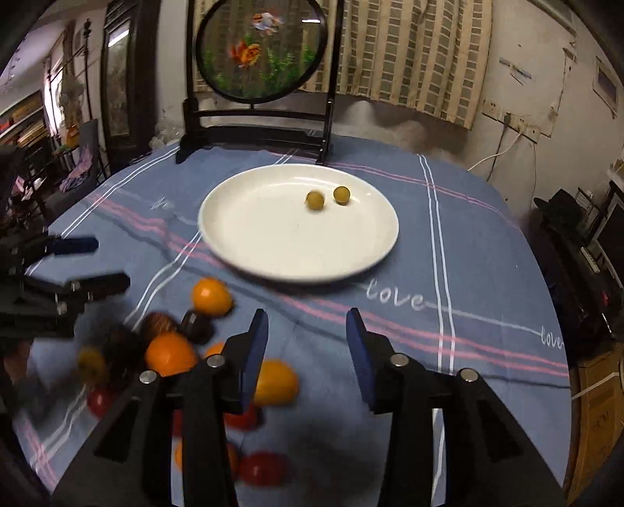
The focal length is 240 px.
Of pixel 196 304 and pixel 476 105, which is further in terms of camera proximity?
pixel 476 105

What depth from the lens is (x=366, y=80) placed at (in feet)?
2.639

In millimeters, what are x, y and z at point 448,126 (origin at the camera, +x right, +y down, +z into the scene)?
(616, -563, 814)

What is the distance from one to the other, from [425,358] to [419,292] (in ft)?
0.259

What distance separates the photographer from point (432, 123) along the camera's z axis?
2.746 ft

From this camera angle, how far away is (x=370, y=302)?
235 millimetres

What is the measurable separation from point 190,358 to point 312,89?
0.974 meters

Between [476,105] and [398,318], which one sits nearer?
[398,318]

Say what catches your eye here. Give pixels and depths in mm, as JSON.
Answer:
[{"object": "round goldfish screen", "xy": [261, 51], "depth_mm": 345}, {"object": "white plate", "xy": [272, 242], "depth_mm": 287}]

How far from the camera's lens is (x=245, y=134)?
19.01 inches

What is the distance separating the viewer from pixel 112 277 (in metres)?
0.124

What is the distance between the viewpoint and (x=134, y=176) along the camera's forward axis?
1.341 feet

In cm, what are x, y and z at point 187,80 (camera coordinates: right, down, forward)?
(-28.6, -41.0, 40.0)

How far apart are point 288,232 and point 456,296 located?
0.220 m

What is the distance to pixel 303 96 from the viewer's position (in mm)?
920

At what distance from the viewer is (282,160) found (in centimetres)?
48.3

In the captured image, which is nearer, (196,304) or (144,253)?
(196,304)

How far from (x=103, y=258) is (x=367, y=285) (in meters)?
0.353
